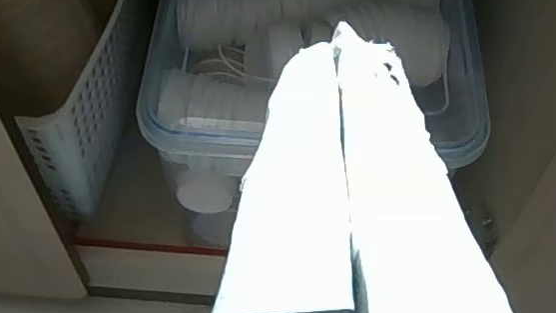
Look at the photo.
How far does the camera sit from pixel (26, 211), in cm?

It's about 56.1 cm away.

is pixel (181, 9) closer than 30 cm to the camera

no

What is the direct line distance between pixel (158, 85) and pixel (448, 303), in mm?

I'd say 521 mm.

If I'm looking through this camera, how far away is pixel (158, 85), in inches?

Roughly 22.6 in.

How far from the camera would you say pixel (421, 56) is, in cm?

Around 64.0 cm.

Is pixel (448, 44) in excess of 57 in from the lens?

no

